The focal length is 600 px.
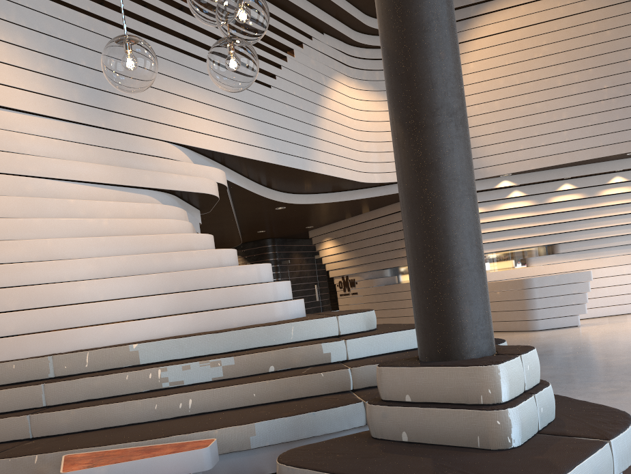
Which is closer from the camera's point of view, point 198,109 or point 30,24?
point 30,24

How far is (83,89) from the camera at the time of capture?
557 centimetres

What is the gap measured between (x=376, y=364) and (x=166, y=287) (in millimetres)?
1855

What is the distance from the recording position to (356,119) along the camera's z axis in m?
10.6

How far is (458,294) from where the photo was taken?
284 centimetres

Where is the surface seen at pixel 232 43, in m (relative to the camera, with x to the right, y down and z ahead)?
(-0.26, -0.60, 1.95)

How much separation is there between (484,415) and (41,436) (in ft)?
9.70

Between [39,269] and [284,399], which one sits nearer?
[284,399]

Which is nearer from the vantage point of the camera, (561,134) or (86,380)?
(86,380)

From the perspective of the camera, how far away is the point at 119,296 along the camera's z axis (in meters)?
4.73

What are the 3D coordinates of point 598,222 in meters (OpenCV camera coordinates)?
(5.09, -0.25, 11.06)

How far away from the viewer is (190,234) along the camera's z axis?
216 inches

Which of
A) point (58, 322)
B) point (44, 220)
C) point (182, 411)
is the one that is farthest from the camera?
point (44, 220)

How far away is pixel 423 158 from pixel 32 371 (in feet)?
10.3

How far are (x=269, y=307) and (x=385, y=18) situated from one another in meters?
2.70

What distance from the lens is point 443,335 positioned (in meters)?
2.85

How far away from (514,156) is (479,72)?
5.15 feet

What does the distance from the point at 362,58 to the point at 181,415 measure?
8.31m

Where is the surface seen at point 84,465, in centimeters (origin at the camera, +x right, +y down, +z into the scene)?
(-121, 119, 302)

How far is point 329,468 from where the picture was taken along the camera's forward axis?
251 cm

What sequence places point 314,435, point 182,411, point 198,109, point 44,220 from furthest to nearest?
point 198,109
point 44,220
point 182,411
point 314,435

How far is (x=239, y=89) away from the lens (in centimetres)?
200

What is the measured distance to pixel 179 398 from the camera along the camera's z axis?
4.01m
